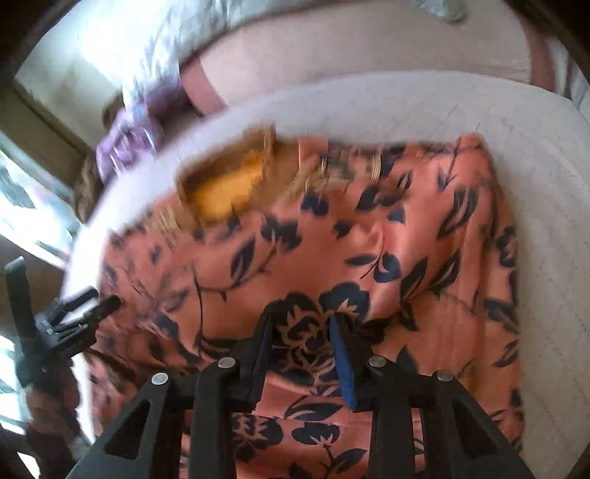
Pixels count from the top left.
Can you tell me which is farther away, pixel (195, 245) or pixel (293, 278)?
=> pixel (195, 245)
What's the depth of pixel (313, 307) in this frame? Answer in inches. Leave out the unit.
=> 4.1
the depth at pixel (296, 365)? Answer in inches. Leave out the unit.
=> 3.8
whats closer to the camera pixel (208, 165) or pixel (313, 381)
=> pixel (313, 381)
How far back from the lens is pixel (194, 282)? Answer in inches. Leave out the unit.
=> 4.7
